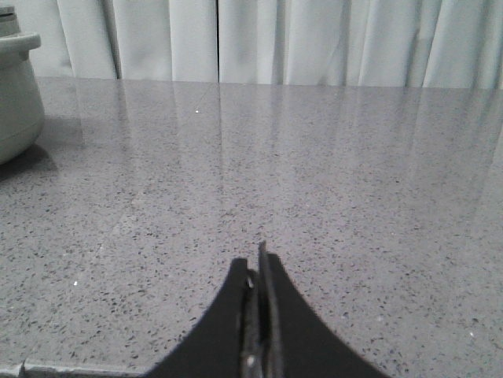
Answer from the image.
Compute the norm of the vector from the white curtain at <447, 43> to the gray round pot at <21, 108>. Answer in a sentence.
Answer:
It's about 683 millimetres.
